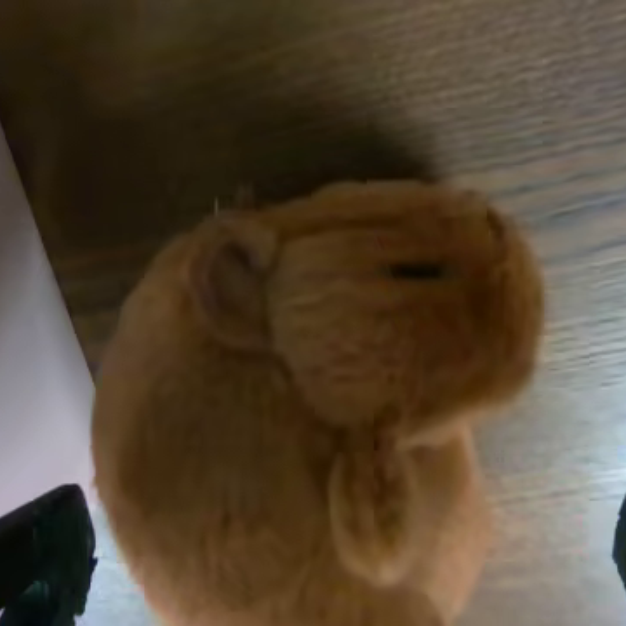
> I want to know how far the plush seen at x=315, y=400 is from the camera. Measure in cm. Round it. Don't use digits.
ten centimetres
